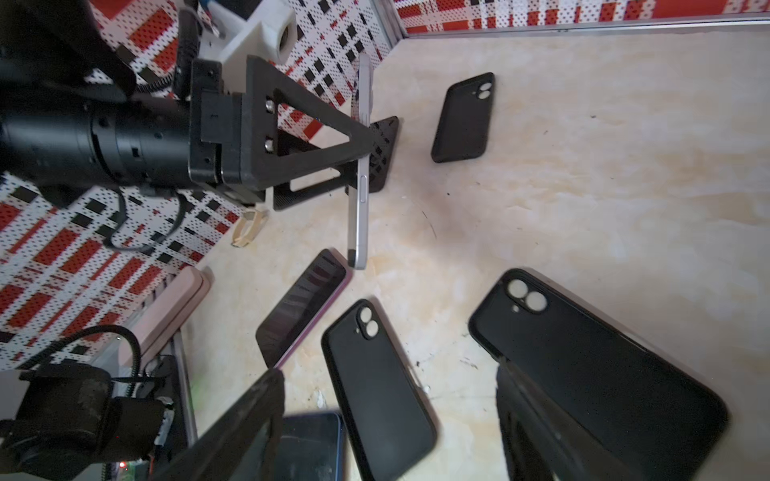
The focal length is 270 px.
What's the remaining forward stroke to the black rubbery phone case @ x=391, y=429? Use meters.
Estimated 0.078 meters.
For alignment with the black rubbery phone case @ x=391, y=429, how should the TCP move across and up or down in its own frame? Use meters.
It's 0.003 meters right and 0.164 meters down.
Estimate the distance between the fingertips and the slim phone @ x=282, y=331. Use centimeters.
The slim phone @ x=282, y=331 is 29.7 centimeters away.
